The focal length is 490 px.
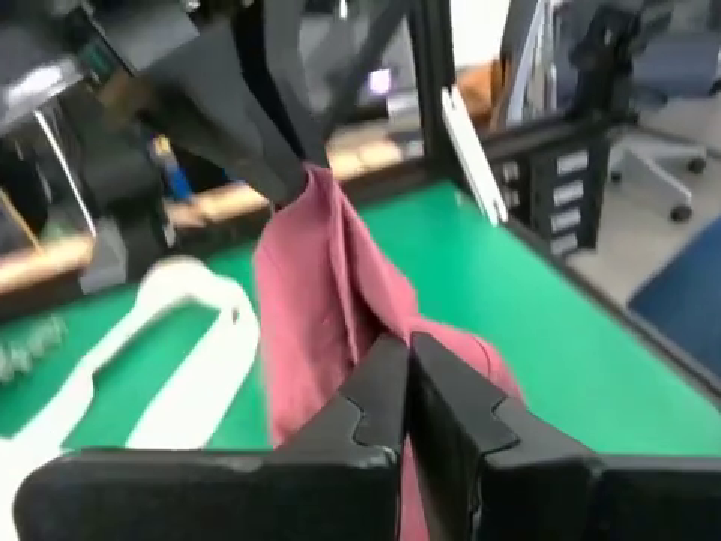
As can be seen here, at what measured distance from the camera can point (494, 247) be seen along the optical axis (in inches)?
19.31

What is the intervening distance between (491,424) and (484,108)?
1.258 m

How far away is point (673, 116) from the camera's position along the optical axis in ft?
8.140

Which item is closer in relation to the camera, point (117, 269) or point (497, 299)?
point (497, 299)

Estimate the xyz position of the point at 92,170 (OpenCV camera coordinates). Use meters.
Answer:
(-0.258, -0.096, 0.460)

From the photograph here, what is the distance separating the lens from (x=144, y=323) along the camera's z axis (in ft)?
1.581

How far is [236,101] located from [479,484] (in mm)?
132

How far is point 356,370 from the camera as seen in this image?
8.6 centimetres

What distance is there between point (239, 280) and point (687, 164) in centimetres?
223.4

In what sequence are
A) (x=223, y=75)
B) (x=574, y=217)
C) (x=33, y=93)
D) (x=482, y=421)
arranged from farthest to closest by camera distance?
(x=574, y=217)
(x=223, y=75)
(x=33, y=93)
(x=482, y=421)

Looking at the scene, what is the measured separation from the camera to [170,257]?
55.3cm

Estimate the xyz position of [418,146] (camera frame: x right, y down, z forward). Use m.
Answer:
(0.078, -0.170, 0.670)

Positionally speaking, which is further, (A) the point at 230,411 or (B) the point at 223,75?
(A) the point at 230,411

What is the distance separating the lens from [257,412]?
1.216 ft

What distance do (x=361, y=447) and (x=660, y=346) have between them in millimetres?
371

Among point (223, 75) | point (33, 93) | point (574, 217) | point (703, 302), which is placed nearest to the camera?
point (33, 93)

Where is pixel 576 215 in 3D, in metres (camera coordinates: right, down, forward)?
(0.299, -0.076, 0.682)

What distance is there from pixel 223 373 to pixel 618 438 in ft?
0.962

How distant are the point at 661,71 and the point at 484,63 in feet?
2.634

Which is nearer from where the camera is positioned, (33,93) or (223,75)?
(33,93)

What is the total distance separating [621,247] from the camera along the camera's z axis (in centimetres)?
171.5

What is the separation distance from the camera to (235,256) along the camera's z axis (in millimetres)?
560

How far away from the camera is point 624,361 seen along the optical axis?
1.155 feet
